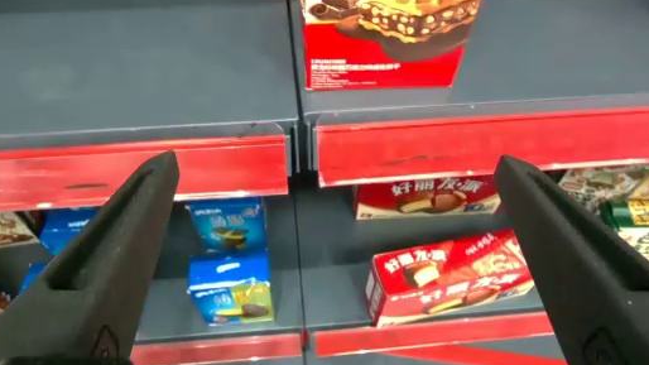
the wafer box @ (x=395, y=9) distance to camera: 0.216m
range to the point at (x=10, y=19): 0.315m
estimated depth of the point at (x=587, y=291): 0.084m
